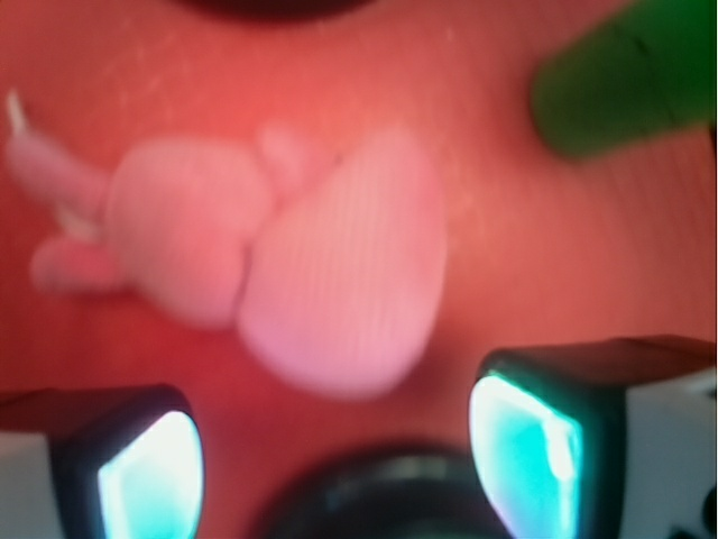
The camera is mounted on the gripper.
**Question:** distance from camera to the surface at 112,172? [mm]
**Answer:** Maybe 103 millimetres.

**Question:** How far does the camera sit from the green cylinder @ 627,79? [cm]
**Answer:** I'd estimate 7.9 centimetres.

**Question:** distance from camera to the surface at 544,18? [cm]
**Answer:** Estimated at 11.1 centimetres.

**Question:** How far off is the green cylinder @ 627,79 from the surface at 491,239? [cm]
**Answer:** Around 5.3 centimetres.

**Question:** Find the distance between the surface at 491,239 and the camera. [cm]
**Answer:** I'd say 11.4 centimetres.

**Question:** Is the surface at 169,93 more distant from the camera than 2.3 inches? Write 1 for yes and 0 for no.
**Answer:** 1

